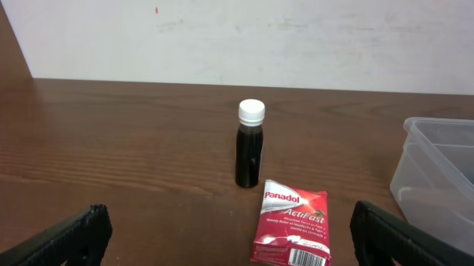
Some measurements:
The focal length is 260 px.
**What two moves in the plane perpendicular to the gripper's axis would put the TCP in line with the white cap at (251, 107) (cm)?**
In the end effector's frame, pointing the fingers straight at the white cap at (251, 107) calls for a shift of 3.0 cm to the right and 3.6 cm down.

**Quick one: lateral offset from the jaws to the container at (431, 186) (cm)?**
Estimate: 20.7 cm to the right.

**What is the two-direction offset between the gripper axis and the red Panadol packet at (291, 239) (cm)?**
Move the gripper 6.2 cm to the right and 12.4 cm down.

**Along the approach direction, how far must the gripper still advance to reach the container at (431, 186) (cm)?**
About 13.0 cm, forward only.

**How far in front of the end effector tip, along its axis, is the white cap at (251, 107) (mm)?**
Looks like 196 mm.

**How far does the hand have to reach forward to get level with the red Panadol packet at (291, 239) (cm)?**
9.2 cm more.

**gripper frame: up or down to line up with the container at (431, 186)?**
In the tool frame, the vertical direction toward the container at (431, 186) is down.

